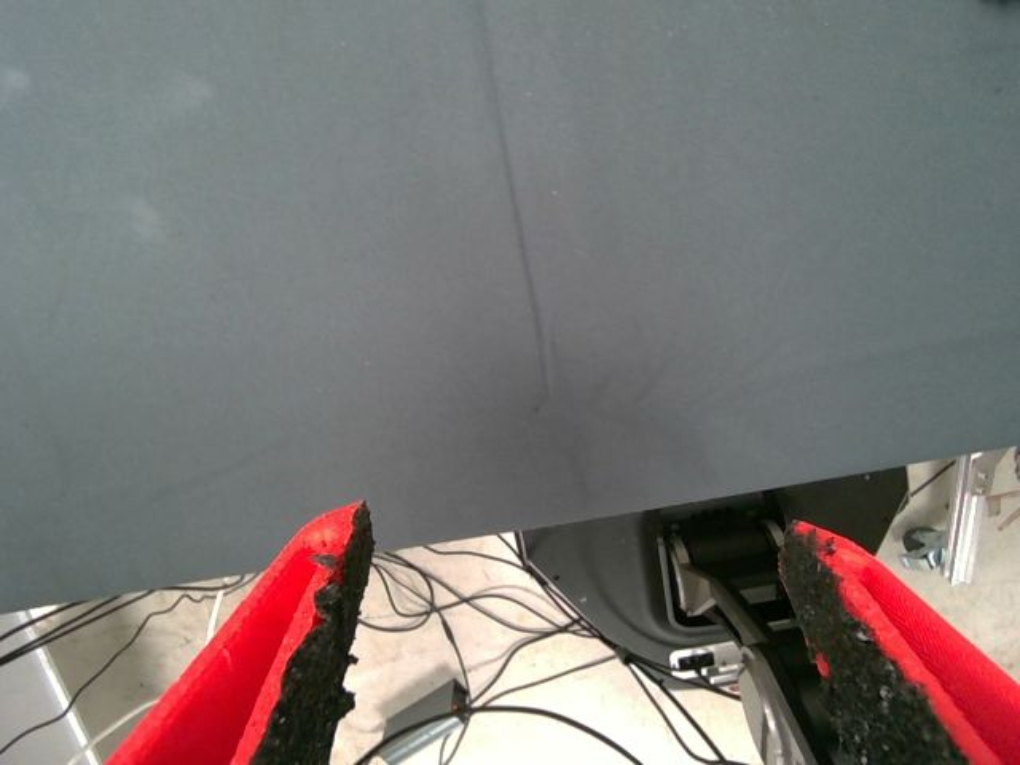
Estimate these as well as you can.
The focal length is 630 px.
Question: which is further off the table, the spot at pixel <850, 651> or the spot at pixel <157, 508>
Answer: the spot at pixel <850, 651>

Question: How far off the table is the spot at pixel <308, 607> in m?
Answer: 0.229 metres

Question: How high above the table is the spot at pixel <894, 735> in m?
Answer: 0.239 metres

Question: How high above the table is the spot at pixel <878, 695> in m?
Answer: 0.236 metres

